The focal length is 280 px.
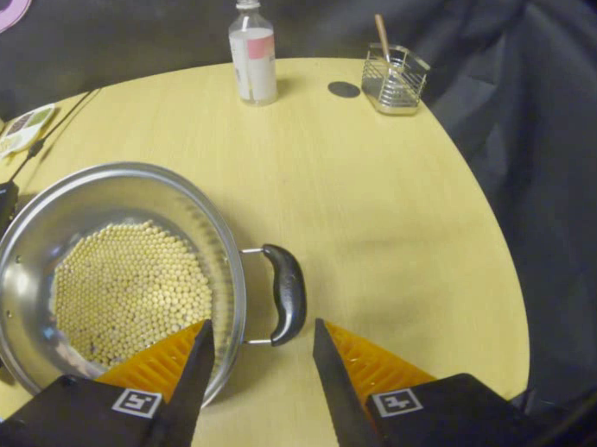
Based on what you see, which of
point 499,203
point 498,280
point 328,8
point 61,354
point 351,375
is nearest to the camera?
point 351,375

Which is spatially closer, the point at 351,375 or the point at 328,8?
the point at 351,375

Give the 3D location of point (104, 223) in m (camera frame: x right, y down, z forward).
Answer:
(-0.227, 0.002, 0.270)

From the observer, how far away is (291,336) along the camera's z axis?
200 millimetres

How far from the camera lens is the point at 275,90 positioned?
0.408 metres

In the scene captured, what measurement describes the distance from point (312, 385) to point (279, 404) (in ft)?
0.127

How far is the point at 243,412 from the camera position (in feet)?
0.683

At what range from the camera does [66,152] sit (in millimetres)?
332

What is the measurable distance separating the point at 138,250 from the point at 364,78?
51.2 centimetres

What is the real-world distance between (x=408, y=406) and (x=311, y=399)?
0.204 metres

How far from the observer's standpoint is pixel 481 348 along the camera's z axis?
255 millimetres

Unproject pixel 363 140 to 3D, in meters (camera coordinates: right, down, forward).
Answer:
(0.102, -0.143, 0.401)

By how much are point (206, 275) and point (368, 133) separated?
0.335 meters

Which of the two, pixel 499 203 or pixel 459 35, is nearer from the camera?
pixel 459 35

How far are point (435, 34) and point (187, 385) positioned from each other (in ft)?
2.477

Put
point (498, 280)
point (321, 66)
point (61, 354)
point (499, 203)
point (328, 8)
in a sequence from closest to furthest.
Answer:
point (61, 354) → point (498, 280) → point (328, 8) → point (321, 66) → point (499, 203)

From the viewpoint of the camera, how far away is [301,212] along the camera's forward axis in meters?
0.325

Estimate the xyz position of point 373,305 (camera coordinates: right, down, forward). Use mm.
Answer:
(81, 99, 277)

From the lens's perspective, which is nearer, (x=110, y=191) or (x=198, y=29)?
(x=110, y=191)

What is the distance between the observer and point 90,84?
0.411m

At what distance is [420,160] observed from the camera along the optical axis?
0.395m

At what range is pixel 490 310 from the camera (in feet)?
0.923

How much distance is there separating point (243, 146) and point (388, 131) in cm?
23.8
